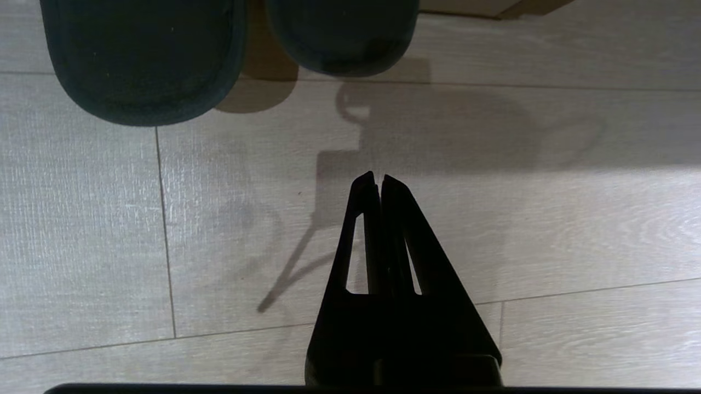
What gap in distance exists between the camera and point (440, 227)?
29.1cm

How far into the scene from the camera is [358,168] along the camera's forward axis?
0.270 metres

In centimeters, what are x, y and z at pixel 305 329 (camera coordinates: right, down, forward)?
(-3.7, 10.4, 28.0)

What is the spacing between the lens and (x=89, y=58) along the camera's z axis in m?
0.136

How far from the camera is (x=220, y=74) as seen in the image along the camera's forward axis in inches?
5.67

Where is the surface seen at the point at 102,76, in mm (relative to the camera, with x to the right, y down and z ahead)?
(-99, -49, 138)

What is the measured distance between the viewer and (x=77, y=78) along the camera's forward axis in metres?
0.135

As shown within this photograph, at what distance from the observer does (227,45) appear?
0.142 m

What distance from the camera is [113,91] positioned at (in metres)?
0.139

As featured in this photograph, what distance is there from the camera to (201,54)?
0.468 feet

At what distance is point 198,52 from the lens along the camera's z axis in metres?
0.143
